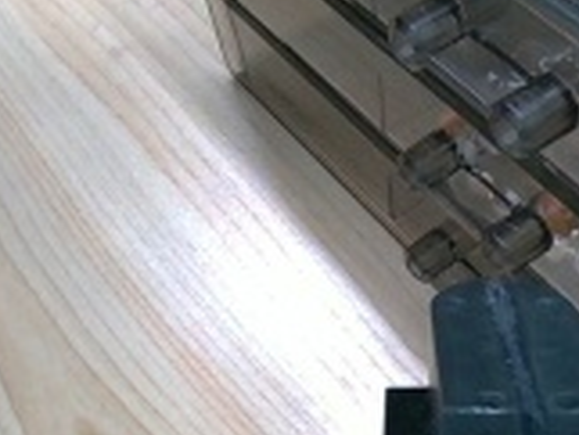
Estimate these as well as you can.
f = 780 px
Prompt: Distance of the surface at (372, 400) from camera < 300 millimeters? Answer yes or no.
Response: Yes

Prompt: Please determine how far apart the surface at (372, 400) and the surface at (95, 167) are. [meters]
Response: My estimate is 0.115 meters.

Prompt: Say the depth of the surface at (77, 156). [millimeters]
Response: Depth: 254 millimeters.

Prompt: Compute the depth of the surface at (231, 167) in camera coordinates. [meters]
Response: Its depth is about 0.240 meters.

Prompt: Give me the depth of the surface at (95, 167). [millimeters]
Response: I'd estimate 250 millimeters.

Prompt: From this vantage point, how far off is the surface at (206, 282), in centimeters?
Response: It's about 21.8 centimeters away.

